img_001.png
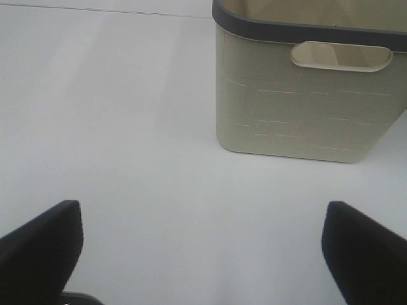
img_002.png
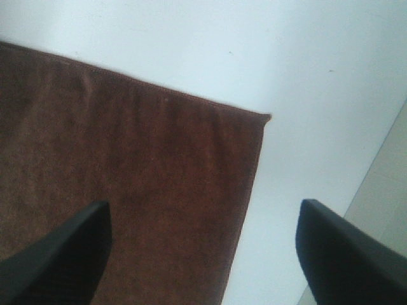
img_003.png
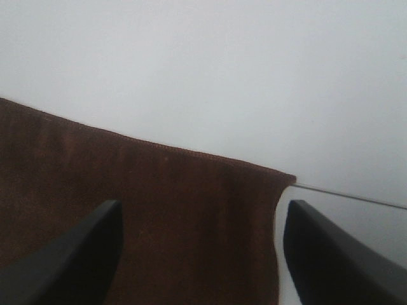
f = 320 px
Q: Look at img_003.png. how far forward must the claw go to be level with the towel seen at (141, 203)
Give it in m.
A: The approach-axis offset between the TCP and the towel seen at (141, 203) is 0.087 meters.
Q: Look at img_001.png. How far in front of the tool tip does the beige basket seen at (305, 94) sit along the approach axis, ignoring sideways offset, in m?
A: Along the gripper's pointing direction, the beige basket seen at (305, 94) lies ahead of the fingertips by 0.235 meters.
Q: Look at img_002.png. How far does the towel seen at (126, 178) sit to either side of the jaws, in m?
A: The lateral offset of the towel seen at (126, 178) from the gripper fingertips is 0.068 meters to the left.
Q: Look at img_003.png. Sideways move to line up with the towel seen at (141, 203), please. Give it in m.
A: Lining my fingers up with the towel seen at (141, 203) takes a sideways move of 0.041 meters to the left.
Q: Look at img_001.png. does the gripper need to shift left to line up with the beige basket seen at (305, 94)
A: No
